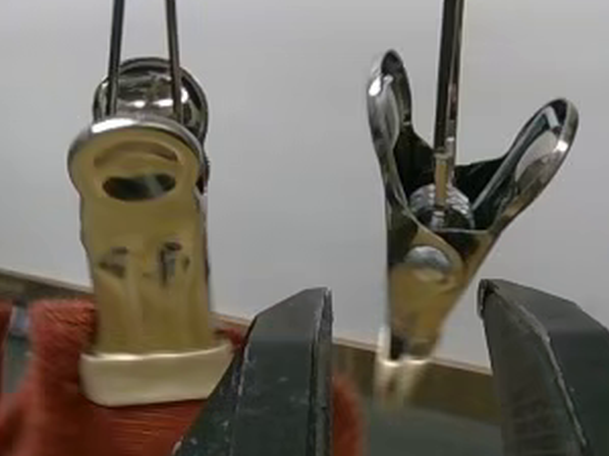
**Question:** Out of the spot at (64, 353) and the spot at (257, 373), which one is the farther away?
**Answer:** The spot at (64, 353).

**Question:** Please estimate how far the spot at (257, 373) lies from the spot at (168, 167).
**Answer:** 5.4 centimetres.

**Question:** Looking at this photo, is the spot at (129, 324) or the spot at (261, 406) farther from where the picture was taken?
**Answer:** The spot at (129, 324).

